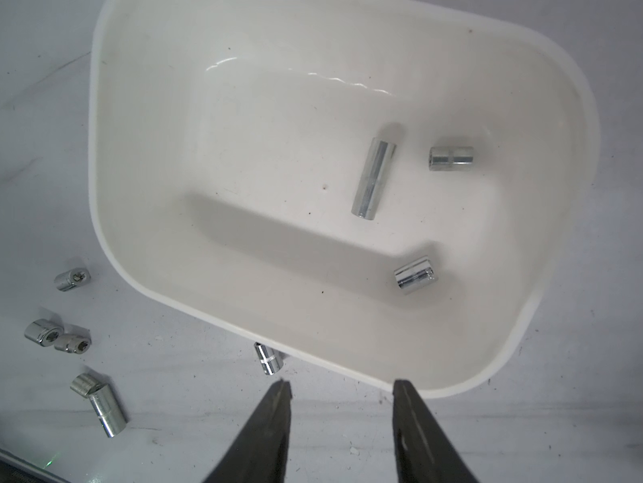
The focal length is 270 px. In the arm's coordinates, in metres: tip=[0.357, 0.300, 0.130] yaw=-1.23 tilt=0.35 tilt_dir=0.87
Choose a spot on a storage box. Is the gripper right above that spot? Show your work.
Storage box: at (103, 175)
Where the gripper would land: (370, 288)
Gap right in the picture ≈ -0.156 m
Gap up in the picture ≈ 0.074 m
Picture right, in the arm's axes = (cos(yaw), sin(yaw)) = (cos(-1.23), sin(-1.23)) = (0.334, -0.942)
Picture up, in the arm's axes = (-sin(yaw), cos(yaw)) = (0.942, 0.334)
Move = gap right × picture right + gap up × picture up = -0.156 × (0.334, -0.942) + 0.074 × (0.942, 0.334) = (0.018, 0.172) m
Goal = tip + move = (0.357, 0.300) + (0.018, 0.172) = (0.375, 0.472) m
Length of the move = √(0.018² + 0.172²) = 0.173 m
Lined up (within 0.02 m)? 0.173 ≥ 0.02, so no
